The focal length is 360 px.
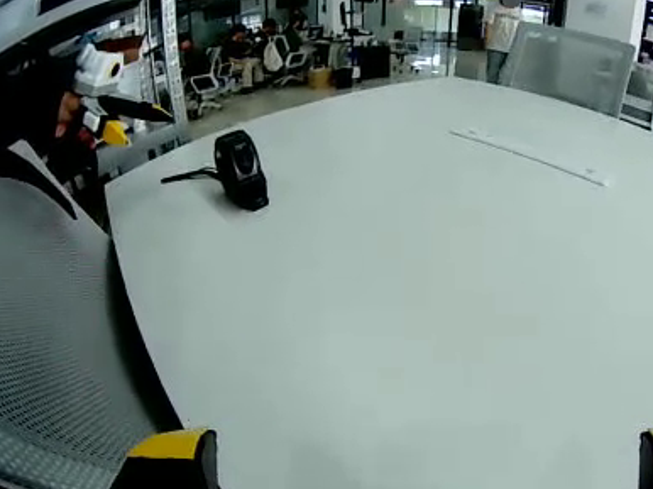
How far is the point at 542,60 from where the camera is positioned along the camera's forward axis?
1007 mm

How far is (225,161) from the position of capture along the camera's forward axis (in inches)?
17.52

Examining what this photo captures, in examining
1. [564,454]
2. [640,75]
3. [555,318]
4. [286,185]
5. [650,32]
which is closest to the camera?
[564,454]

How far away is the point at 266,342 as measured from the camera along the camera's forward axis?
0.898 feet

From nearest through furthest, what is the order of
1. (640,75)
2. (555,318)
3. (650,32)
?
(555,318) < (640,75) < (650,32)

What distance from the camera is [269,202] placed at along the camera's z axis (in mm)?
465

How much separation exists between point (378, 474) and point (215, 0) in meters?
7.36

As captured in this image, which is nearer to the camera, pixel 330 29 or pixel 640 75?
pixel 640 75

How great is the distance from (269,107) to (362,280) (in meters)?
4.09

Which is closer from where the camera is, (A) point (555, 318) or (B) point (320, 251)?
(A) point (555, 318)

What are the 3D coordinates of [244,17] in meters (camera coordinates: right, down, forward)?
(-1.812, -4.211, 5.712)

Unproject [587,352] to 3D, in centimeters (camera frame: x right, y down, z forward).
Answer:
(19.5, 8.3, 21.1)

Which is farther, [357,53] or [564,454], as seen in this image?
[357,53]

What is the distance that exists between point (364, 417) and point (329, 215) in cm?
25.3

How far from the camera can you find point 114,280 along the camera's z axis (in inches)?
15.37

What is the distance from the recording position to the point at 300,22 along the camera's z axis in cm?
544.7

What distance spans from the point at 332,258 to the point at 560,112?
0.86 meters

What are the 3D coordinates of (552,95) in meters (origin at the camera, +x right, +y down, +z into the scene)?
(0.751, -0.548, 0.998)

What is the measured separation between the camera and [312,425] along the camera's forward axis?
210 mm

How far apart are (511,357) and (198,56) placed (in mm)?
5493

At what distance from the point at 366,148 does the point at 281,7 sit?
697.0cm

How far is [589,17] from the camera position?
320.8 centimetres

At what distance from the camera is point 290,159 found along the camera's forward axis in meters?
0.58
